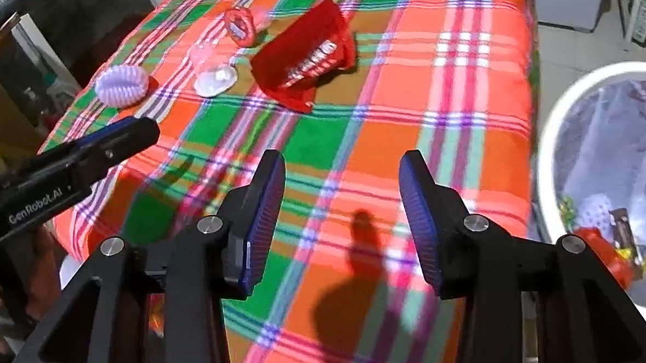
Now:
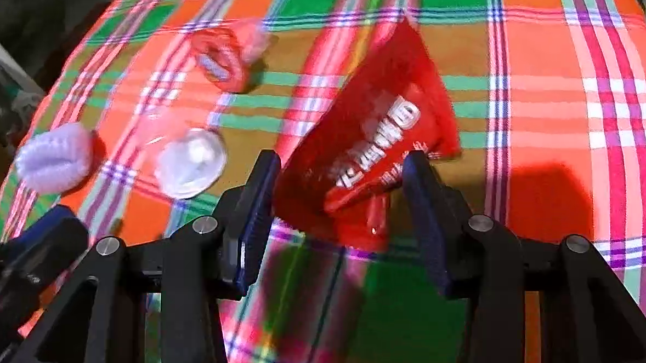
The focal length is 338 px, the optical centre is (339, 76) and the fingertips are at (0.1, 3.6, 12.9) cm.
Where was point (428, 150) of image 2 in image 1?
[336, 62]
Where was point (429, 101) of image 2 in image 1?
[342, 41]
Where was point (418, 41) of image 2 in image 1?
[351, 18]
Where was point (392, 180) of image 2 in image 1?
[317, 75]
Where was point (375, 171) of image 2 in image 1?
[309, 70]
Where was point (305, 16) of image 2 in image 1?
[295, 9]
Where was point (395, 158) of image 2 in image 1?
[319, 65]
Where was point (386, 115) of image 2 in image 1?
[319, 48]
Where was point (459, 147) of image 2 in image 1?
[356, 64]
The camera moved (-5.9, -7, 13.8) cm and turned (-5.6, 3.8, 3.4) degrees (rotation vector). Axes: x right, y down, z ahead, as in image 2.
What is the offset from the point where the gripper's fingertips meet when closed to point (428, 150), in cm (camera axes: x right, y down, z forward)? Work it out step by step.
In image 1: (336, 62)
Lens distortion: small
Without the rotation = (336, 62) rotated by (5.6, -3.8, -3.4) degrees = (312, 29)
Shift in y = 29 − 150 = -121 px
Pixels from centre = 29 − 76 = -47 px
Depth = (focal length × move down − pixels from centre × move ahead) ÷ shift = (338 × (-7) − (-47) × 13.8) ÷ (-121) = (-2366 − (-648.6)) ÷ (-121) = -1717.4 ÷ (-121) = 14.2 cm
Right of the camera ≈ 3.9 cm
Down from the camera ≈ 3.2 cm
Offset = (right, down, depth) − fingertips = (3.9, 3.2, 14.2) − (0.1, 3.6, 12.9) = (3.8, -0.4, 1.3) cm
Is that point where the fingertips would close? maybe
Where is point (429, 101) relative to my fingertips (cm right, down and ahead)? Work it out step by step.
In image 1: (342, 41)
Lens distortion: small
Without the rotation = (342, 41) rotated by (5.6, -3.8, -3.4) degrees = (316, 8)
Shift in x = 316 − 429 = -113 px
Pixels from centre = 316 − 339 = -23 px
Depth = (focal length × move right − pixels from centre × move ahead) ÷ shift = (338 × (-5.9) − (-23) × 13.8) ÷ (-113) = (-1994.2 − (-317.4)) ÷ (-113) = -1676.8 ÷ (-113) = 14.8 cm
Right of the camera = (x − centre x) × depth ÷ focal length = (429 − 339) × 14.8 ÷ 338 = 3.9 cm
Down from the camera = (y − centre y) × depth ÷ focal length = (101 − 76) × 14.8 ÷ 338 = 1.1 cm
Offset = (right, down, depth) − fingertips = (3.9, 1.1, 14.8) − (0.1, 3.6, 12.9) = (3.8, -2.5, 1.9) cm
Is that point where the fingertips would close? no
